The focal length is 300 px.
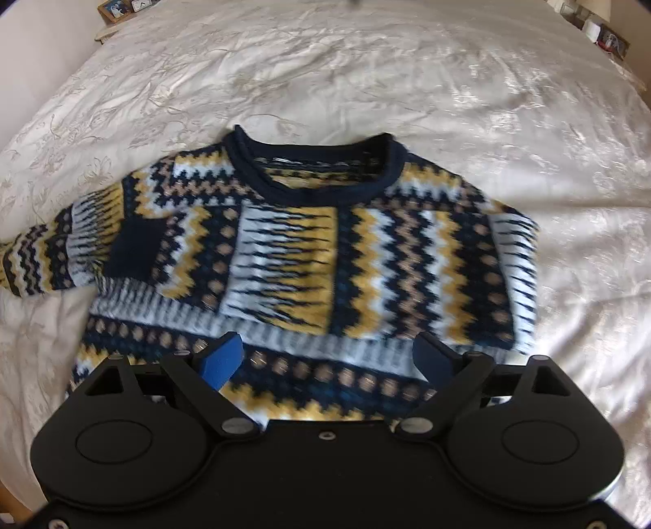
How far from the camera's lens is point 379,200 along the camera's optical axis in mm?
274

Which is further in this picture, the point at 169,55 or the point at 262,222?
the point at 169,55

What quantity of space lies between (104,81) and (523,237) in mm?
792

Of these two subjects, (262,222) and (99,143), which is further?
(99,143)

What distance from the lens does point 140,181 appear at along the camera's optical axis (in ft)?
0.960

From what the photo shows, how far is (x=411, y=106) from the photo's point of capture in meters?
0.332

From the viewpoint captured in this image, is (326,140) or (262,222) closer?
(262,222)

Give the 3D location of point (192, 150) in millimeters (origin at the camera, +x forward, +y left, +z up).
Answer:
(310, 159, 135)

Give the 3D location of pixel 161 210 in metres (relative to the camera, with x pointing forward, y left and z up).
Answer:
(0.278, 0.174, 0.058)

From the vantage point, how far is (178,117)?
0.346 meters

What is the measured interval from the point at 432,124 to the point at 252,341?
30.5 cm

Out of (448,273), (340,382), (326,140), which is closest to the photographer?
(340,382)

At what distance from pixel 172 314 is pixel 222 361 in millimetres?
155

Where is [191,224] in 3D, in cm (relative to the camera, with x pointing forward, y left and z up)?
(26.4, 12.9, 4.0)

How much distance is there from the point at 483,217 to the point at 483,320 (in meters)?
0.102

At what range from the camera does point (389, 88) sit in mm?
349

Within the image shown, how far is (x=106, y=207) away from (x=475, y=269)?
0.389 metres

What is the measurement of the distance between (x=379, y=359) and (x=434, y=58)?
475mm

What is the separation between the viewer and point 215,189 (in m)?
0.284

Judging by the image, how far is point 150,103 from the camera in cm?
37.0

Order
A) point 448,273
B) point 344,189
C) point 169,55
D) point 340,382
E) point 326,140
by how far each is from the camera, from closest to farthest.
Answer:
1. point 340,382
2. point 448,273
3. point 344,189
4. point 326,140
5. point 169,55

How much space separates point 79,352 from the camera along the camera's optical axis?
216 millimetres

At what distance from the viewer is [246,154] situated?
0.292 meters
